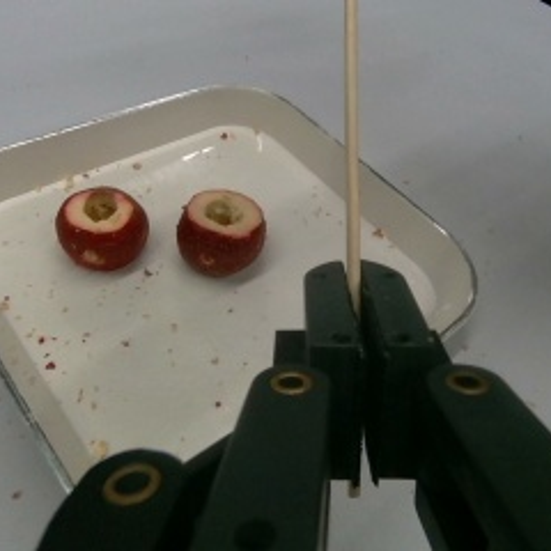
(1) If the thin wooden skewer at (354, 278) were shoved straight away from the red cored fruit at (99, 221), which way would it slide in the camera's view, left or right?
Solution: right
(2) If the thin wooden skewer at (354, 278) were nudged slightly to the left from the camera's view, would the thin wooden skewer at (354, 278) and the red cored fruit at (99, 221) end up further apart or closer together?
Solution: closer together
